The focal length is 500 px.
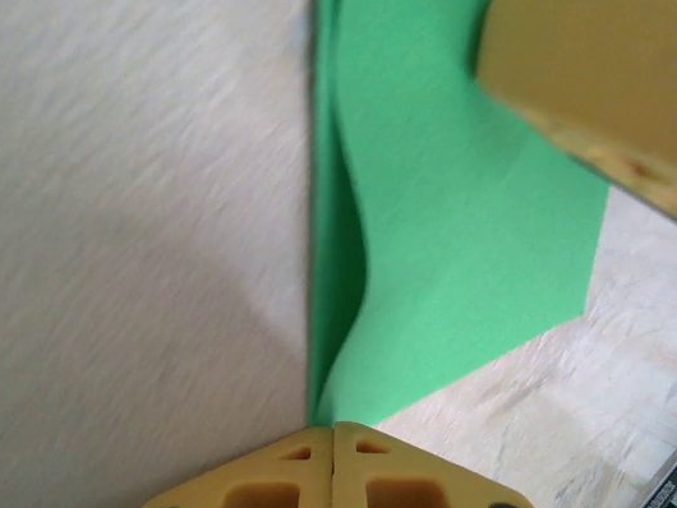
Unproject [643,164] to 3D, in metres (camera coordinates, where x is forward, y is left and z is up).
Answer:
(0.071, -0.043, 0.013)

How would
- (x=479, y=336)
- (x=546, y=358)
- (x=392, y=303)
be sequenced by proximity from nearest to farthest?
(x=392, y=303)
(x=479, y=336)
(x=546, y=358)

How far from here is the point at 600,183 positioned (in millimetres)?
135

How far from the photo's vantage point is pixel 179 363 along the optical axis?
0.07 m

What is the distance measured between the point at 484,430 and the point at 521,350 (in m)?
0.03

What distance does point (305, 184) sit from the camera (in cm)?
7.1

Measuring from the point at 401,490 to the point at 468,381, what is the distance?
0.185 feet

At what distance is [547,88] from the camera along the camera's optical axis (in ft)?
0.25

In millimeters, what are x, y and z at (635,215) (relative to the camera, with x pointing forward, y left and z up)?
(162, -96, 12)

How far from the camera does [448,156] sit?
3.48 inches

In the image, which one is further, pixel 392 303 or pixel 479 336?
pixel 479 336

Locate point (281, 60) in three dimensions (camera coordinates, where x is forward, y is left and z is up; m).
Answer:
(0.062, 0.007, 0.024)

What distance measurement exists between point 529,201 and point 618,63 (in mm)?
47

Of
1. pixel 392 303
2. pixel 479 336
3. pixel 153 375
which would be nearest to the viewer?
pixel 153 375

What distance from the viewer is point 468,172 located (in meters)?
0.09

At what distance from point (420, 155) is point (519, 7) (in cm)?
2.6

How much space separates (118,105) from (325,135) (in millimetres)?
28

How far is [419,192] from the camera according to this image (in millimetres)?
86

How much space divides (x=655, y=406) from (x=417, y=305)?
0.864 feet

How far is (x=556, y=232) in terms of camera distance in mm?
127

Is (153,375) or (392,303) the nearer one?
(153,375)

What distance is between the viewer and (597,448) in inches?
9.08

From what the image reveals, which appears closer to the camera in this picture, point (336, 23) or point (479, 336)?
point (336, 23)
